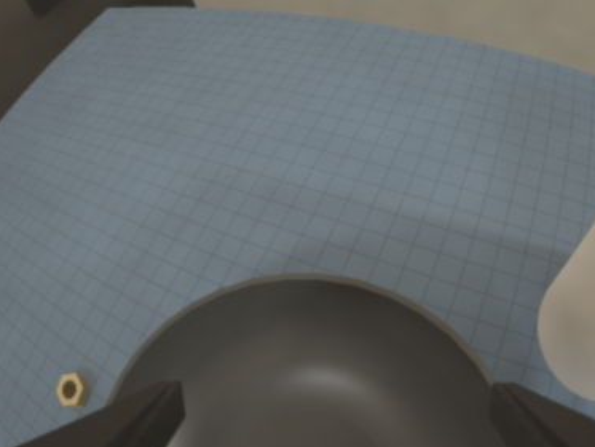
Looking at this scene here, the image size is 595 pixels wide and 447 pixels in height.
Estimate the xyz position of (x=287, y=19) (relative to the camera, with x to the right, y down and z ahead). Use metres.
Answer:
(-0.013, -0.197, 0.396)

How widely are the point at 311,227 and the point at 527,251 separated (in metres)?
0.130

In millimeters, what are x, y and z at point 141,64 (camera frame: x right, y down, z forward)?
(-162, -159, 410)

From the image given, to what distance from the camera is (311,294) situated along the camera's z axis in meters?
0.197

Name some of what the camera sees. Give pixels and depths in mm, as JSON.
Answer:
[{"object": "nut", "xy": [69, 387], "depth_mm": 241}]

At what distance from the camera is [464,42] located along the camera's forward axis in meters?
0.333

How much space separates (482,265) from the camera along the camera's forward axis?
0.231m

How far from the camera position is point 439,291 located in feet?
0.752

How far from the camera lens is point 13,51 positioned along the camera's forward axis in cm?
211.9

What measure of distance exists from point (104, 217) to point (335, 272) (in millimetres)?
181

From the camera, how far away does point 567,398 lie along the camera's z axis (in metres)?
0.182

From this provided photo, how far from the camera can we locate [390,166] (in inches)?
11.00

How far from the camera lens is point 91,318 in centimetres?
26.7
